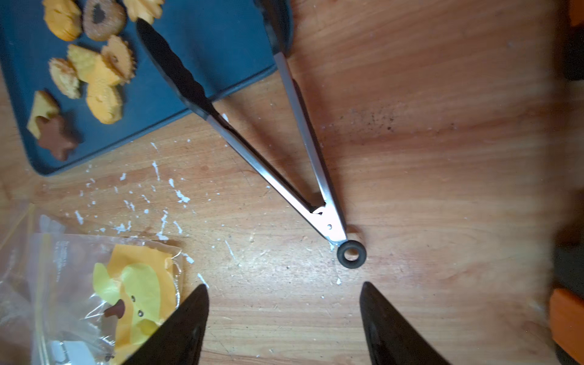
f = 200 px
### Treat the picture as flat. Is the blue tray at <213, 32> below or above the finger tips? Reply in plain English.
In the picture, the blue tray at <213, 32> is above the finger tips.

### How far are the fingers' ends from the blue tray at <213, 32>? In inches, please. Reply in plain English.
Measured from the fingertips, the blue tray at <213, 32> is 8.4 in away.

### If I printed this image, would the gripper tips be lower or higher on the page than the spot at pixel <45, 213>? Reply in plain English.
In the image, the gripper tips appear lower than the spot at pixel <45, 213>.

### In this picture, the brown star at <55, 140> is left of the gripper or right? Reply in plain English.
Compared with the jaws, the brown star at <55, 140> is off to the left.

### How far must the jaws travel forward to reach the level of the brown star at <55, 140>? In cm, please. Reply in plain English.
The axial distance from the jaws to the brown star at <55, 140> is 17.4 cm.

